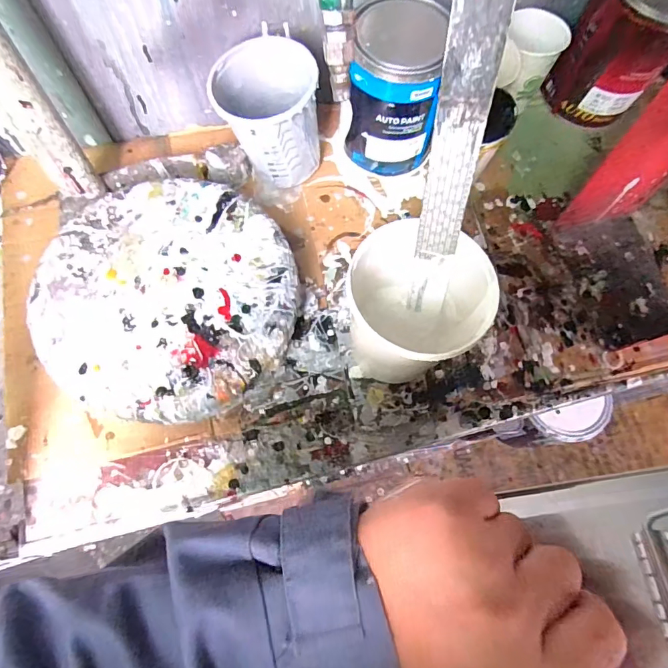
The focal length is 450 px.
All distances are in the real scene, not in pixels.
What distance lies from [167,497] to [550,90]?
0.617 meters

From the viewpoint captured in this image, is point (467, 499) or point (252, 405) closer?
point (467, 499)

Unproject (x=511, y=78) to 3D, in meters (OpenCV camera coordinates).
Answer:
(0.184, -0.265, 0.469)

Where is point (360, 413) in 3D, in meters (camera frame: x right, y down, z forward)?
(0.025, 0.074, 0.422)

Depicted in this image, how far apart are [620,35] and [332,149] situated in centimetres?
30.5

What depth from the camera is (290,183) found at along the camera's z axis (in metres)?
0.492

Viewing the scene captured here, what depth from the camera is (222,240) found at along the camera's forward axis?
403mm

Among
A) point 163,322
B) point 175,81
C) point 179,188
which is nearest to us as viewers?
point 163,322

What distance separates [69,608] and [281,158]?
394 millimetres

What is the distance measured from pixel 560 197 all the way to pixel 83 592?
1.824 ft

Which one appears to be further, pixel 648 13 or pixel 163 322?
pixel 648 13

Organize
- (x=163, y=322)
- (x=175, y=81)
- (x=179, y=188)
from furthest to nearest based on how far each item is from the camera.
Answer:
1. (x=175, y=81)
2. (x=179, y=188)
3. (x=163, y=322)

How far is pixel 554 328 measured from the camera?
46.4cm

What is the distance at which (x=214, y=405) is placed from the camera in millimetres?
369

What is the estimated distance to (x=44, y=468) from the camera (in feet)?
1.335

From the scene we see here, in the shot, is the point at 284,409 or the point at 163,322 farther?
the point at 284,409

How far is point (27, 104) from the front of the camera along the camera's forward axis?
1.199ft

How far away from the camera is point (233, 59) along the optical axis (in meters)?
0.429

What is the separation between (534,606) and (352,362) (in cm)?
27.7

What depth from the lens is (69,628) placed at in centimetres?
19.6

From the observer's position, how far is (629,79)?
481 mm

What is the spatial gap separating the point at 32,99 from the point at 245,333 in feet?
0.833

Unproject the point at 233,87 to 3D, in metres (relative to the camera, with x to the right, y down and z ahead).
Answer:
(-0.099, -0.241, 0.444)
